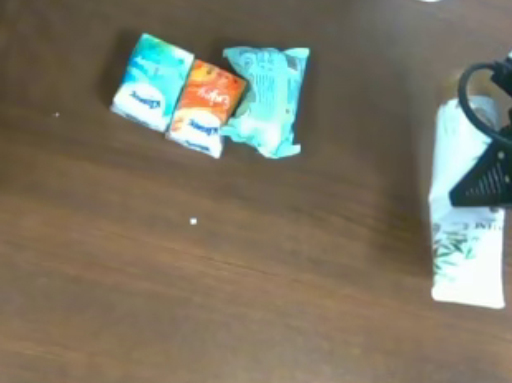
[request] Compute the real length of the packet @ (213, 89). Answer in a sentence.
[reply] That's around 7.5 cm.
